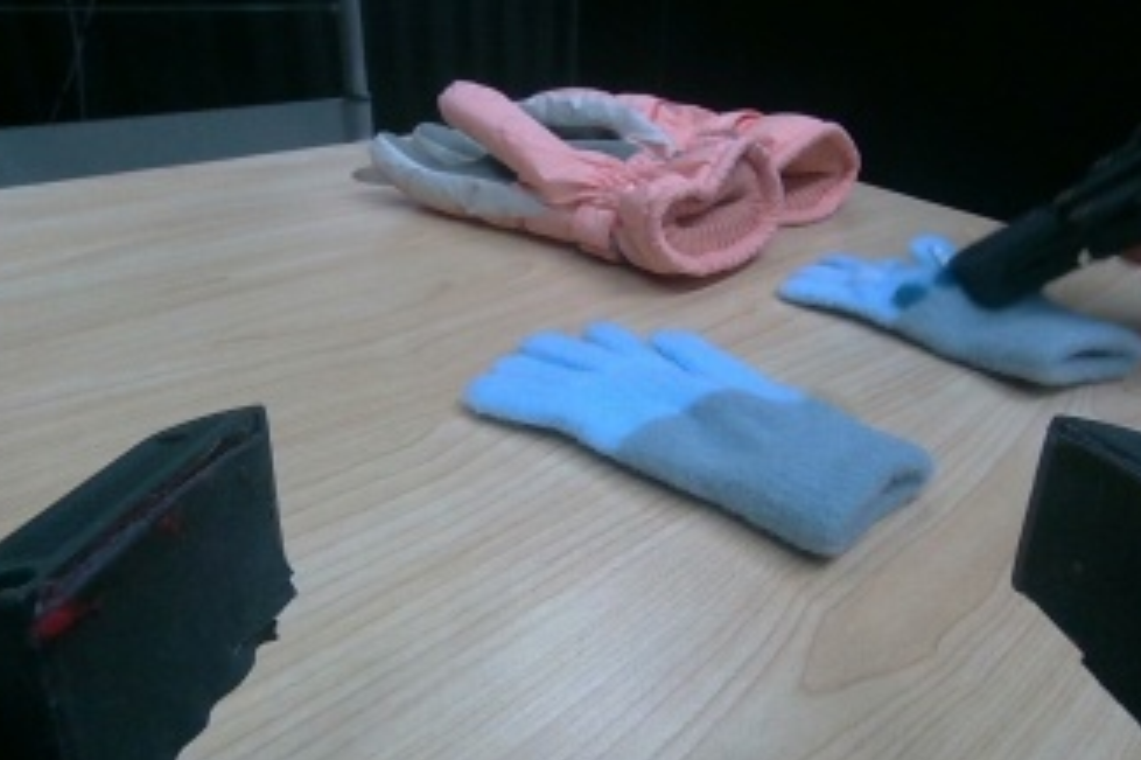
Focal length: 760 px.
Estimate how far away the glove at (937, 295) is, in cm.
29.7
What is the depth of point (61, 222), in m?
0.37
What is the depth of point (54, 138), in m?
1.33
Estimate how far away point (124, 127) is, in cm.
134.1
